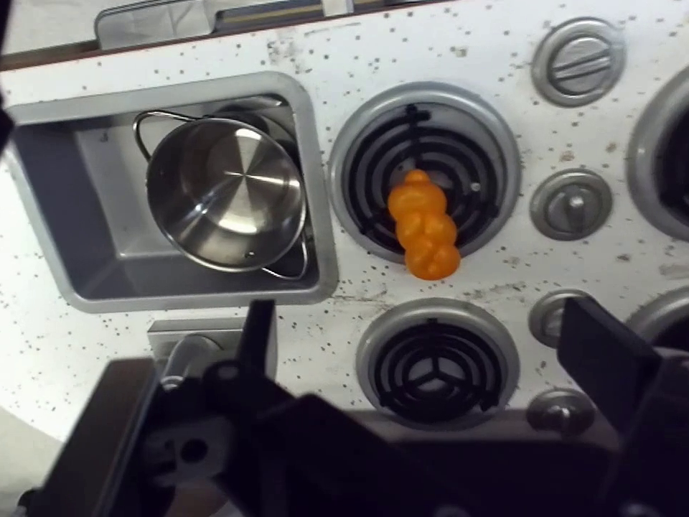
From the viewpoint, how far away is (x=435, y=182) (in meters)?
0.354

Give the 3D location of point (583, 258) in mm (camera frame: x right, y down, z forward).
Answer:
(172, 0, 384)

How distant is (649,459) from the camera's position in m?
0.083

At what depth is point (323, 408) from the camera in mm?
94

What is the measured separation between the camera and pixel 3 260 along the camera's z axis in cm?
48.3

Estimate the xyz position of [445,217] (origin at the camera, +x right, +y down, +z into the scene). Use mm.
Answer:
(65, -27, 340)

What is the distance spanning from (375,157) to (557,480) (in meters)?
0.294

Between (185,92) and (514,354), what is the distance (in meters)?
0.318

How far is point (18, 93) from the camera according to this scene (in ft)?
1.234

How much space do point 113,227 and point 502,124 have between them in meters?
0.340

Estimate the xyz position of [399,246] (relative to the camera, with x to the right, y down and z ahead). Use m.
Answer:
(0.041, -0.009, 0.393)

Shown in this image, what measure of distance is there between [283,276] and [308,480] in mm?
339

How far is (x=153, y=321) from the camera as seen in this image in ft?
1.571

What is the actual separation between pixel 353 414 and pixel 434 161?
0.252m

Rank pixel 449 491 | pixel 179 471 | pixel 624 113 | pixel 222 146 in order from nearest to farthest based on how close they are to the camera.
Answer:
pixel 449 491 < pixel 179 471 < pixel 624 113 < pixel 222 146

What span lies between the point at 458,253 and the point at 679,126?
0.490 ft

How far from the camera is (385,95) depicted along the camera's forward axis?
343mm

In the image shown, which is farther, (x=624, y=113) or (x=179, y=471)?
(x=624, y=113)

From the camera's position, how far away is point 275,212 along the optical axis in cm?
41.8

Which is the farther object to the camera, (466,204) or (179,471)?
(466,204)

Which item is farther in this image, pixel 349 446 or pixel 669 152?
pixel 669 152

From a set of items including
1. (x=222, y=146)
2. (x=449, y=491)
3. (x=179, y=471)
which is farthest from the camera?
(x=222, y=146)

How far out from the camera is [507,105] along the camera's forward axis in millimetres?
338
